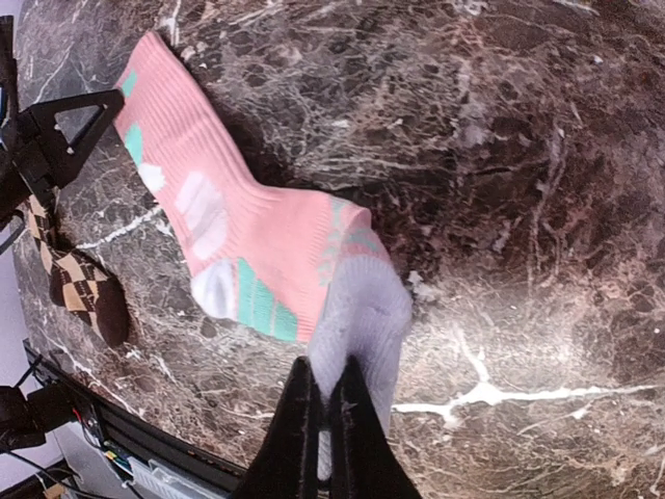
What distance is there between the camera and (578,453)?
14.5 centimetres

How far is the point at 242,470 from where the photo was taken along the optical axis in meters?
0.260

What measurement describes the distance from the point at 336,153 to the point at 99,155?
24.0cm

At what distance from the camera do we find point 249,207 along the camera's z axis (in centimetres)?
20.1

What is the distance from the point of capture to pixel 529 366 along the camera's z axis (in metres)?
0.155

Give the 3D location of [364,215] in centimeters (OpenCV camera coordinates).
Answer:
(2.0, -1.7, 17.2)

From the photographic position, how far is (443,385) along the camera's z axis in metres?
0.177

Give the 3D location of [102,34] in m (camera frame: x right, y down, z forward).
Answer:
(-0.220, -0.216, 0.265)

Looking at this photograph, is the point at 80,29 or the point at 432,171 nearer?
the point at 432,171

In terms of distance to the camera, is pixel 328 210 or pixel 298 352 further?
pixel 298 352

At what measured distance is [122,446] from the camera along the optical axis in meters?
0.363

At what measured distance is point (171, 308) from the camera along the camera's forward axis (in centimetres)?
26.1

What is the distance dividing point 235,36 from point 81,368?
42.4cm

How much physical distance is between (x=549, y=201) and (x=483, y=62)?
0.239ft

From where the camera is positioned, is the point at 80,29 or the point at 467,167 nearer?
the point at 467,167

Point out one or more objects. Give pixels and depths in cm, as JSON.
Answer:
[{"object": "pink sock", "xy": [261, 239], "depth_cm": 19.9}]

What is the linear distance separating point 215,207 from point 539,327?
19.5 cm

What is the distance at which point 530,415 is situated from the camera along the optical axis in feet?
0.516
